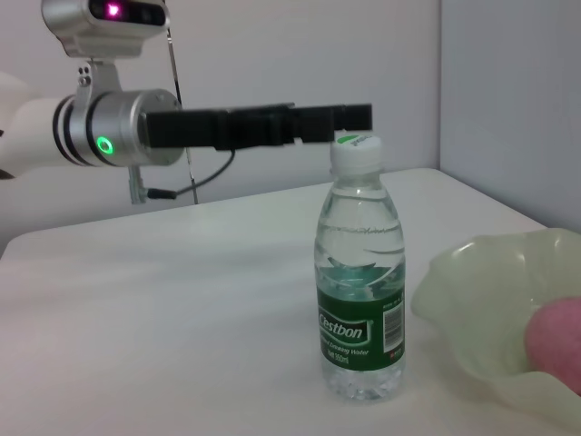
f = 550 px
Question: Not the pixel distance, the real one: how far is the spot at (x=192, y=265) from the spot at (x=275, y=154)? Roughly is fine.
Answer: 0.26 m

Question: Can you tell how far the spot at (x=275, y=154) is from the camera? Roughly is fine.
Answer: 0.79 m

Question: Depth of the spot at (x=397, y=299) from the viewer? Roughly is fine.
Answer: 0.35 m

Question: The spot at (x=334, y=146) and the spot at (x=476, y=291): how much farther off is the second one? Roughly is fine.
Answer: 0.12 m

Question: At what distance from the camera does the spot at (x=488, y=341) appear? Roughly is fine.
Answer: 0.42 m

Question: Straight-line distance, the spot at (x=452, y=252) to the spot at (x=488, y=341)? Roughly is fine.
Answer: 0.08 m

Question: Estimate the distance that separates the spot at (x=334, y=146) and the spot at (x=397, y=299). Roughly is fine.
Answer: 0.11 m

